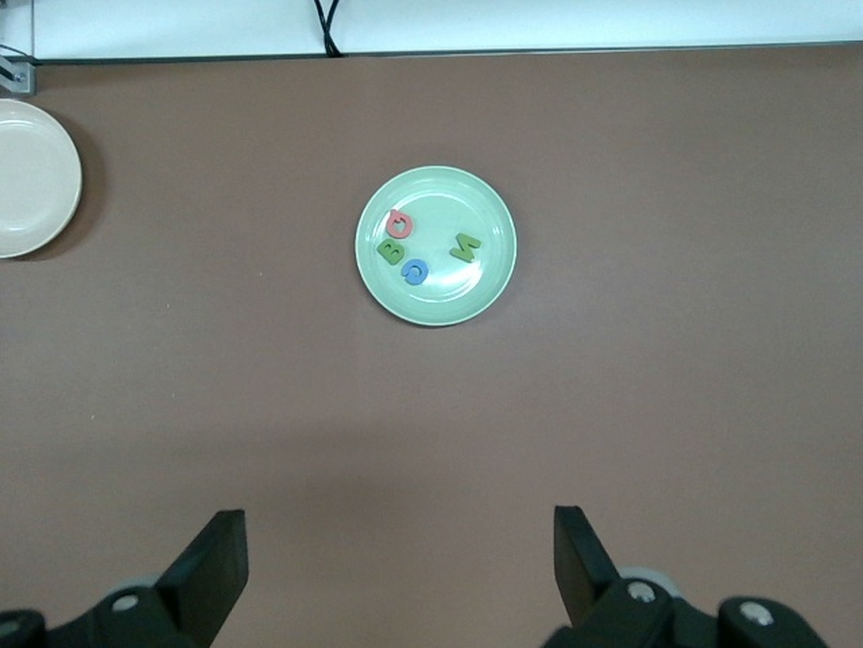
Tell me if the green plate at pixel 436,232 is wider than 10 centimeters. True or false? true
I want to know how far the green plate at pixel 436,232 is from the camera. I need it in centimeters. About 66.2 centimeters from the camera.
